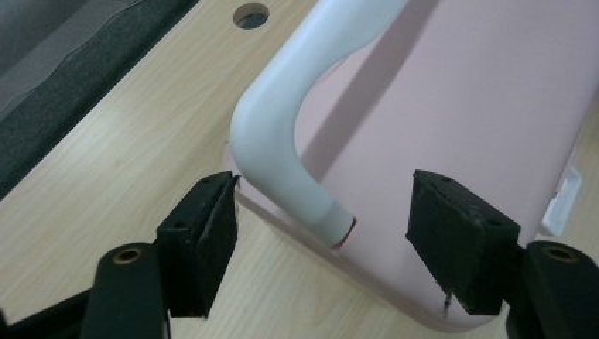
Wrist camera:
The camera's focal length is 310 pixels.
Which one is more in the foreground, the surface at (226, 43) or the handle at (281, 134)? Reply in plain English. The handle at (281, 134) is closer.
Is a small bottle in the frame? Nope.
